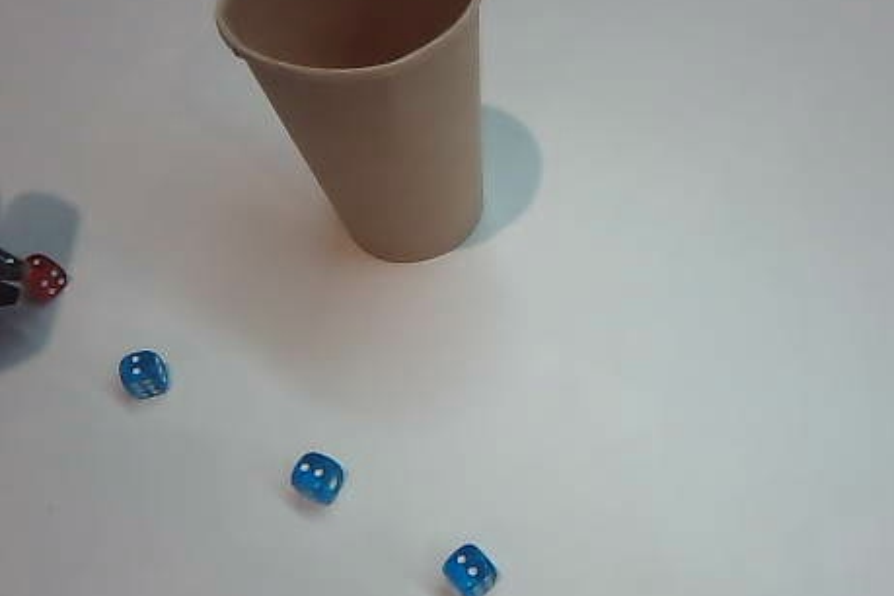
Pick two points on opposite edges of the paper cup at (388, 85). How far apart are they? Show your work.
Physical size ≈ 6.3 cm
Endpoints: (259, 84), (479, 86)
Size in the image = √((479 - 259)² + (86 - 84)²) = 220 px
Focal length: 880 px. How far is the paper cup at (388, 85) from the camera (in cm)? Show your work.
Distance = focal length × physical size / size in the image = 880 × 6.3 / 220 = 25.2 cm
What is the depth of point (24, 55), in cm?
40.0
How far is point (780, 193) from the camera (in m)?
0.315
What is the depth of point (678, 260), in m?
0.305
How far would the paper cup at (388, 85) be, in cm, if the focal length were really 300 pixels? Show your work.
Distance = focal length × physical size / size in the image = 300 × 6.3 / 220 = 8.6 cm
